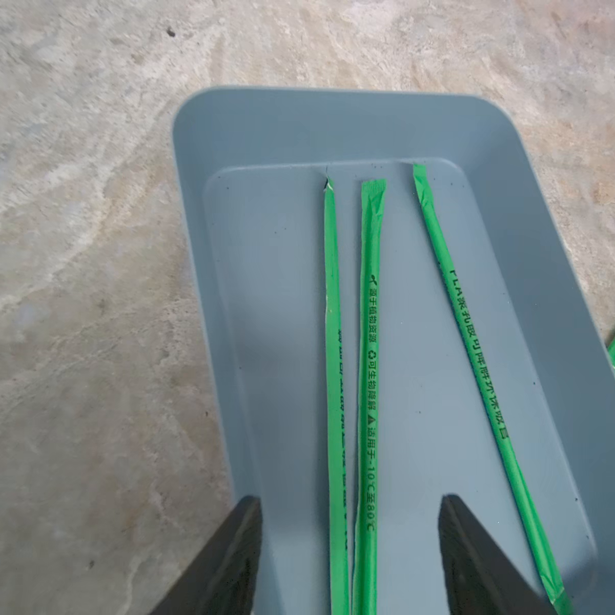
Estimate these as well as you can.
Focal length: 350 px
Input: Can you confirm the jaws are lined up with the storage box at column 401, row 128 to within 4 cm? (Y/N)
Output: N
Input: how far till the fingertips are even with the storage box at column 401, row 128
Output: 15.2 cm
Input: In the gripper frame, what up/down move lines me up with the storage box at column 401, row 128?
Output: up 8.6 cm
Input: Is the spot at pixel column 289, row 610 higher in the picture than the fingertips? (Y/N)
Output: N
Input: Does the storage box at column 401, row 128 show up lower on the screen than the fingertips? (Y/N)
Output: N
